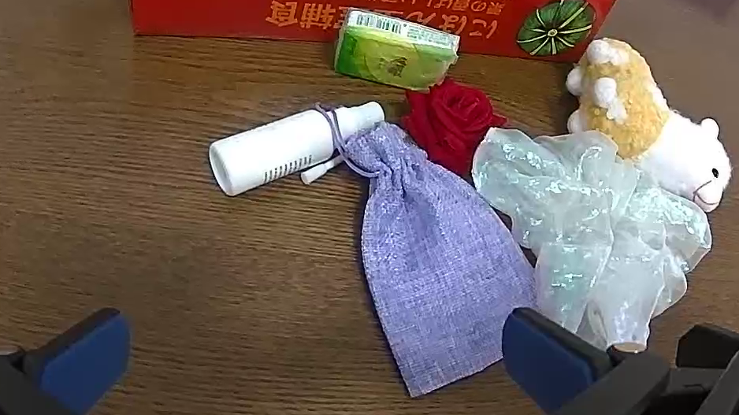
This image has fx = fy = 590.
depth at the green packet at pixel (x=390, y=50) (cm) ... 33.2
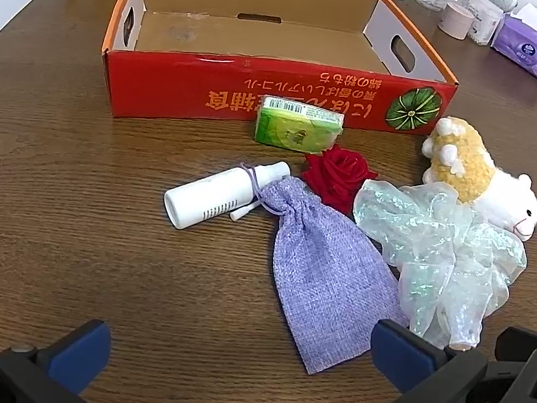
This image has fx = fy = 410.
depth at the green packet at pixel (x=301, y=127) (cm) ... 32.1
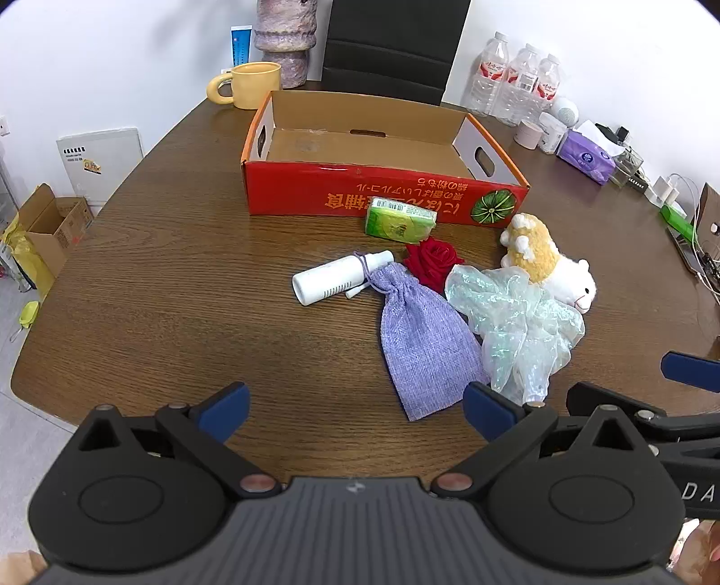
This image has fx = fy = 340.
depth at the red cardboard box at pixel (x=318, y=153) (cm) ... 45.3
